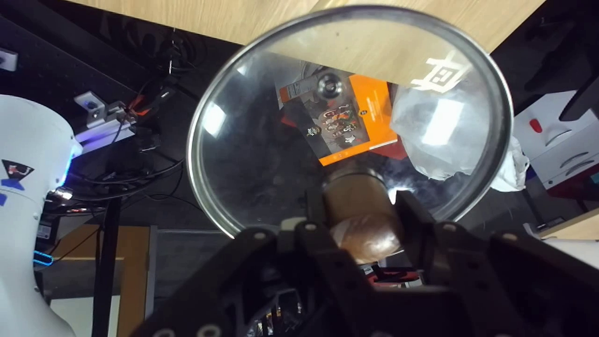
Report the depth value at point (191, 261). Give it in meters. 2.61 m
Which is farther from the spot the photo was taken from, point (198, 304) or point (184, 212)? point (184, 212)
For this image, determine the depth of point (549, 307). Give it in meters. 0.11 m
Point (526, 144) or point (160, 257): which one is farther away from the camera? point (160, 257)
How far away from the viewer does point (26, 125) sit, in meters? 0.49 m
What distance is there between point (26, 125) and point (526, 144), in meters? 2.31 m
